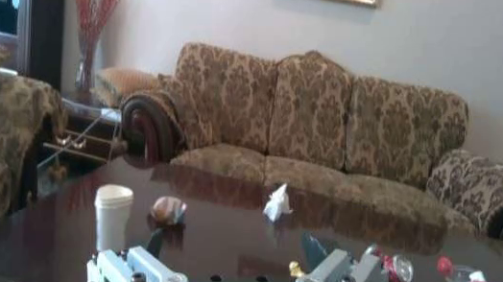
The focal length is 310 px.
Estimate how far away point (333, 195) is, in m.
1.585
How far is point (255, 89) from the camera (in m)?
2.231
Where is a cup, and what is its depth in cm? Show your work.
Pixel: (114, 212)
Endpoints: (95, 218), (129, 218)
Span in the image = 129 - 95 = 34 px
Physical span: about 6.6 cm
Depth = focal length * physical span / span in the image = 310 * 6.6 / 34 = 60.2 cm
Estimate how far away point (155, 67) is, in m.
2.640
